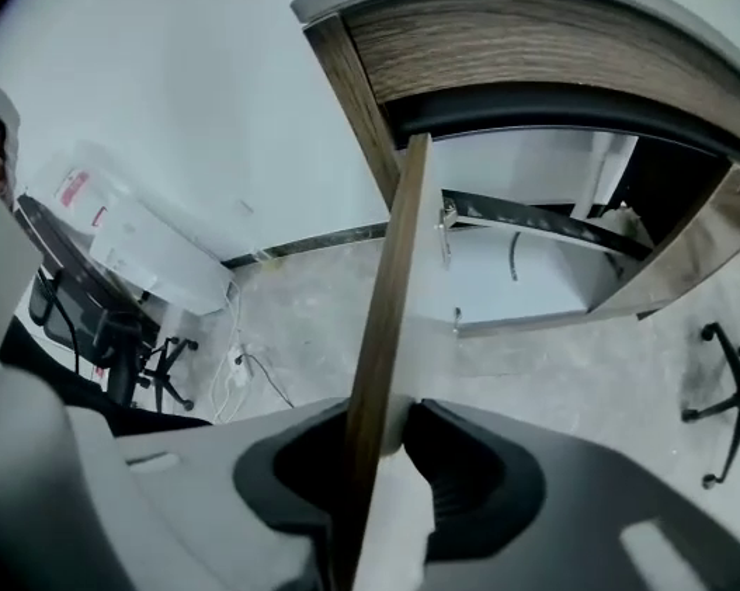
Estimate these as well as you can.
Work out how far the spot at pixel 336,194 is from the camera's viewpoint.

approx. 29.5 in

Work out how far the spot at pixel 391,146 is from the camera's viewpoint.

approx. 5.1 in

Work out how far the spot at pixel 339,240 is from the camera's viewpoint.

approx. 38.7 in

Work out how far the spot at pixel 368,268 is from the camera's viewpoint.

approx. 35.8 in

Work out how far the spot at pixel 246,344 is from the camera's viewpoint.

approx. 38.7 in

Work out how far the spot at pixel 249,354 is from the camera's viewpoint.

approx. 37.3 in

